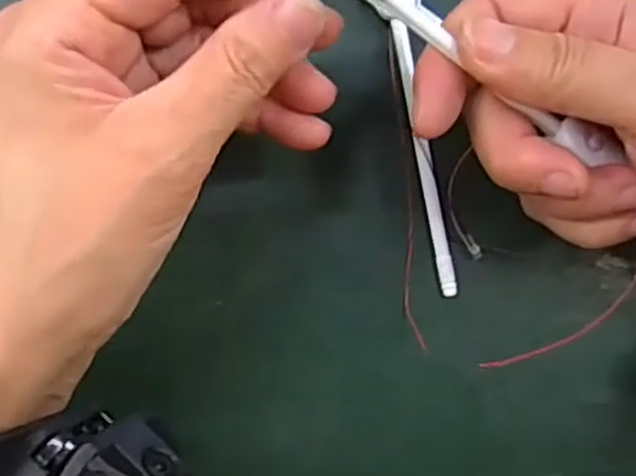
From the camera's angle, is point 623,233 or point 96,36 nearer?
point 96,36

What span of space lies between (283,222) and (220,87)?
0.092 meters

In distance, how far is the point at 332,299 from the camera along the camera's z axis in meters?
0.284

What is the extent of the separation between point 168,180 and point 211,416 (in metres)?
0.117

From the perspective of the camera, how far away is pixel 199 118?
19.9 centimetres

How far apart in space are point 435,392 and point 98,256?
5.60 inches

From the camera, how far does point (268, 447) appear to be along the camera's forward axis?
0.280 m

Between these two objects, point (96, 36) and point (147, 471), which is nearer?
point (96, 36)

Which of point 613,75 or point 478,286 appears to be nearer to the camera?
point 613,75

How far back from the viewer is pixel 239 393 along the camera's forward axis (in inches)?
11.14

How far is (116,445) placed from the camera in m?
0.222

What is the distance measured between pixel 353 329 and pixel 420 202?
0.173 feet

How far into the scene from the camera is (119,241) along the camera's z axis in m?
0.197

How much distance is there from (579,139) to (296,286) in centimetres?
11.1

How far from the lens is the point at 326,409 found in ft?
0.922

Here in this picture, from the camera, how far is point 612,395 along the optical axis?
288mm

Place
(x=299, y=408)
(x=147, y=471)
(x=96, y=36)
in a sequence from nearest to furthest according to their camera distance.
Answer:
(x=96, y=36), (x=147, y=471), (x=299, y=408)

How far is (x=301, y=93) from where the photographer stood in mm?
230

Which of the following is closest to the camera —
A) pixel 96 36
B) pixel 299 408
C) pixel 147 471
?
pixel 96 36

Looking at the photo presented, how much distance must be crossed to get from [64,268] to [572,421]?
0.194m

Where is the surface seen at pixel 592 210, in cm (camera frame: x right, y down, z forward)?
(8.1, -0.8, 23.0)

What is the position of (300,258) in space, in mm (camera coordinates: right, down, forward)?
(-6, 8, 285)

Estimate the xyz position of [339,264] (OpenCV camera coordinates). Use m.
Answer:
(0.008, 0.010, 0.285)
